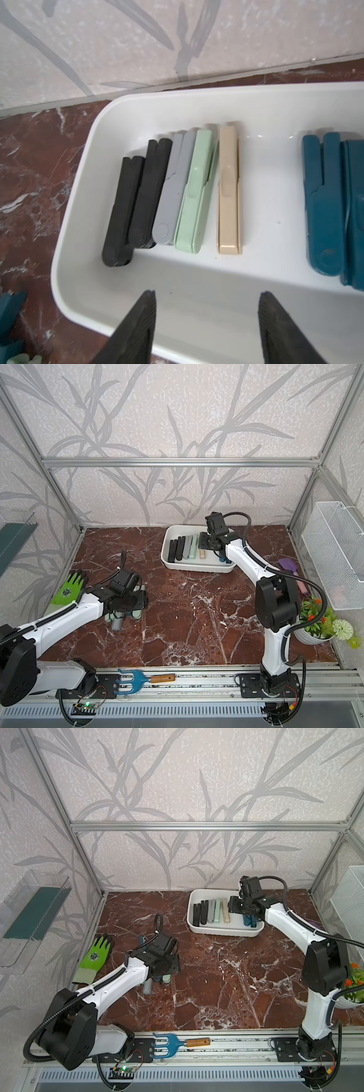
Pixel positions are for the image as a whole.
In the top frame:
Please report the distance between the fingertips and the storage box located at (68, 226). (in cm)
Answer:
22.0cm.
